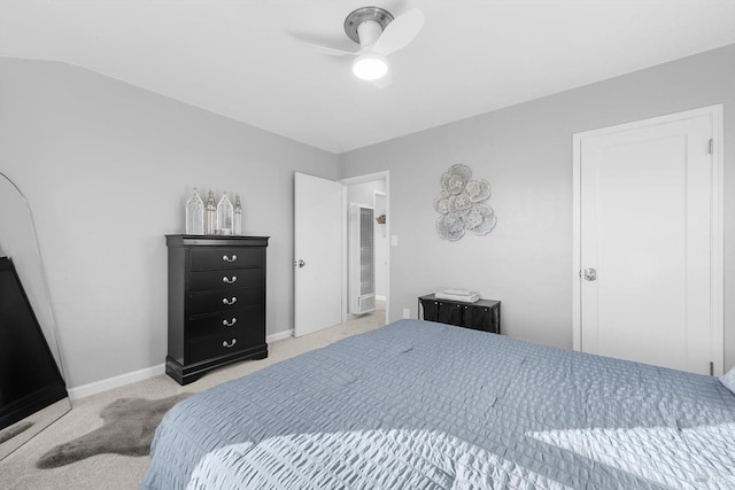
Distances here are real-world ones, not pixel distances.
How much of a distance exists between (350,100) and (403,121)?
734 mm

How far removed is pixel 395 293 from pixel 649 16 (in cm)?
311

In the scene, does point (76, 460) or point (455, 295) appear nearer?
point (76, 460)

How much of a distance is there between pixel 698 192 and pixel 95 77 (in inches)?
179

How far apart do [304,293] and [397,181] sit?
1818mm

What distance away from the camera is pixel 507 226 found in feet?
9.90

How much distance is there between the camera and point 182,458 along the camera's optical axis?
36.9 inches

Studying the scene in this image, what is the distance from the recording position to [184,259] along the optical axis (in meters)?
2.58

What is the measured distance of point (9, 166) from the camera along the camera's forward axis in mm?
2076

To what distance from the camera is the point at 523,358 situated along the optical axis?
1537 mm

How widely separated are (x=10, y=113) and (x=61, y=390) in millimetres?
1938

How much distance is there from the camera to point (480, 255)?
318cm

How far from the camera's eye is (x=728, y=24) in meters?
1.89

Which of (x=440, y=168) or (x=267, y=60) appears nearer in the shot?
(x=267, y=60)

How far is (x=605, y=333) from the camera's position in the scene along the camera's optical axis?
2521 millimetres

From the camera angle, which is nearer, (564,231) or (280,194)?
(564,231)

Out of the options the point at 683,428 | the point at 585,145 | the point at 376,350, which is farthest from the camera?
the point at 585,145

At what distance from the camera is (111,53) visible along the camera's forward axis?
2160 mm

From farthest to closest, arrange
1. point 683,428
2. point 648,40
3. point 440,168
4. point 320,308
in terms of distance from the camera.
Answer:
point 320,308, point 440,168, point 648,40, point 683,428

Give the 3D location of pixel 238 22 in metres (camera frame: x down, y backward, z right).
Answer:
(-1.34, -1.86, -0.78)

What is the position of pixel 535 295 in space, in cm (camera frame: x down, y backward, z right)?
(47, -285, 155)

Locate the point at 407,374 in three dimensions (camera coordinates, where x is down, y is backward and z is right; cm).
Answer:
(56, -134, 17)

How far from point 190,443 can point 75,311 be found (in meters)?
2.15
